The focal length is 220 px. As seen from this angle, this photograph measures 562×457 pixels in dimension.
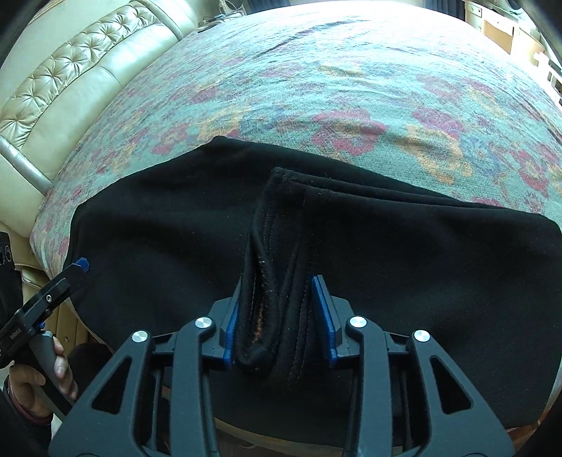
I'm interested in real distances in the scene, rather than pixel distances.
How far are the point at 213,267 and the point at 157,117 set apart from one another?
0.400 m

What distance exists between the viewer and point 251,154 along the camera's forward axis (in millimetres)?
184

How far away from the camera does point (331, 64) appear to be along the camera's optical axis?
0.919 ft

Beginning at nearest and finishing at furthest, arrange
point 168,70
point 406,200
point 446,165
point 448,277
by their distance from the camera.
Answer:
point 448,277, point 406,200, point 446,165, point 168,70

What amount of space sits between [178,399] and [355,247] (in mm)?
121

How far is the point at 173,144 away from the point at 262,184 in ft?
0.654

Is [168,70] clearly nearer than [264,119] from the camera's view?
No

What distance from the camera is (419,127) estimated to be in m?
0.181

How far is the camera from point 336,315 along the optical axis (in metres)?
0.080

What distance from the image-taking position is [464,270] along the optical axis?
0.102m

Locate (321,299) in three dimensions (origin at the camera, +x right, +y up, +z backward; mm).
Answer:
(18, -32, -93)

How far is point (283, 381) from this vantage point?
0.334ft

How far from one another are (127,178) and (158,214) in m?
0.118

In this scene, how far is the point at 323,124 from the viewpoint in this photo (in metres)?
0.210

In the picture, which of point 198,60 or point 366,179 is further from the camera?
point 198,60

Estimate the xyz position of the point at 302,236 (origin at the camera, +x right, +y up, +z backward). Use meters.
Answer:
(0.014, -0.006, -0.140)

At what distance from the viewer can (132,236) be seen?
0.187 meters

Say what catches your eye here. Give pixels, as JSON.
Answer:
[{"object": "tufted cream headboard", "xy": [70, 81]}]
